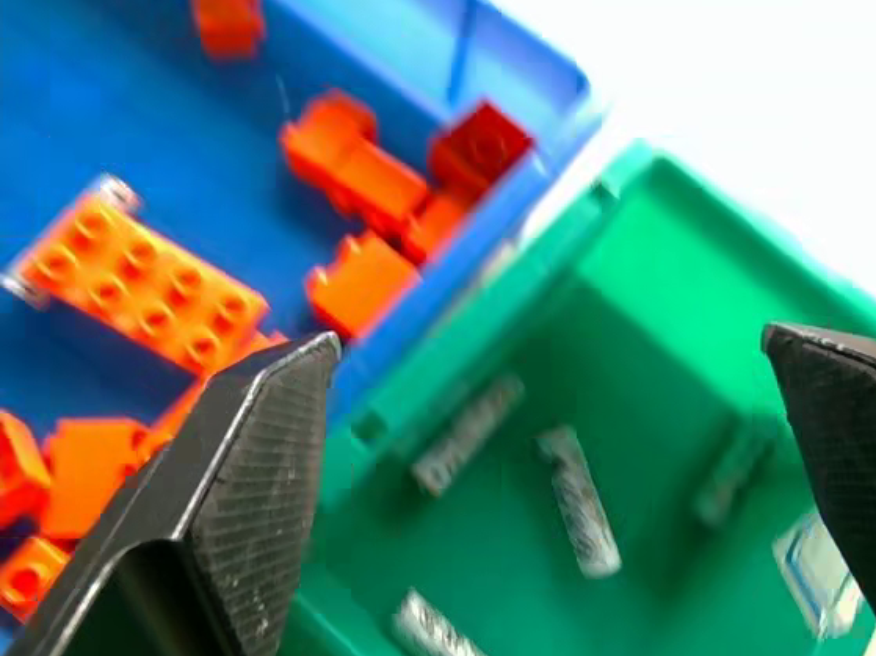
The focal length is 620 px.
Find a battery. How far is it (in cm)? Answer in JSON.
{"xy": [590, 533], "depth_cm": 19.4}
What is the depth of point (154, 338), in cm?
17.9
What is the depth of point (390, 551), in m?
0.183
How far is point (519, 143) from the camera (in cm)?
21.3
